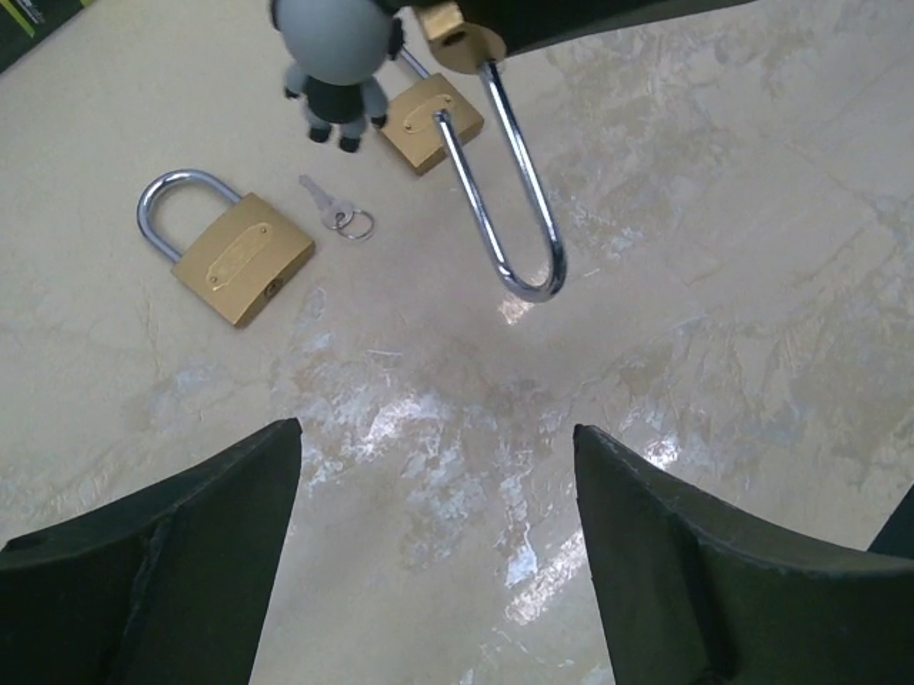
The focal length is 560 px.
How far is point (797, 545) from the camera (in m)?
0.07
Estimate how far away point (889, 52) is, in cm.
40.6
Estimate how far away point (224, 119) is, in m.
0.35
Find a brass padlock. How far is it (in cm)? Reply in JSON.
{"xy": [252, 249], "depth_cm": 31.7}
